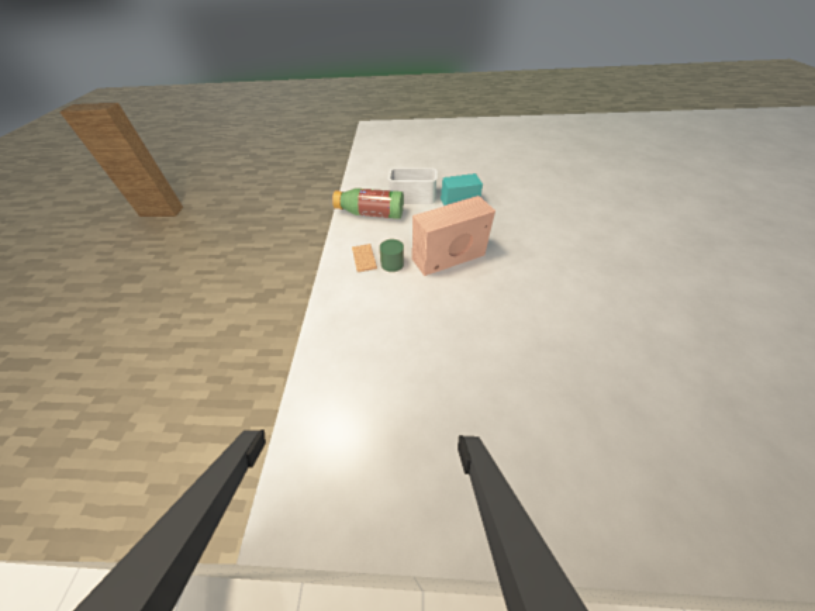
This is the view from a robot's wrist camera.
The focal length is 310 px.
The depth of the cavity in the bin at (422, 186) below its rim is 4 centimeters.
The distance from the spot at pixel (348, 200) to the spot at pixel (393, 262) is 16 centimeters.
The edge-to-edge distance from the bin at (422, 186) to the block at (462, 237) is 12 centimeters.
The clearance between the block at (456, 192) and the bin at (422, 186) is 1 centimeter.
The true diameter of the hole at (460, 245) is 4 centimeters.
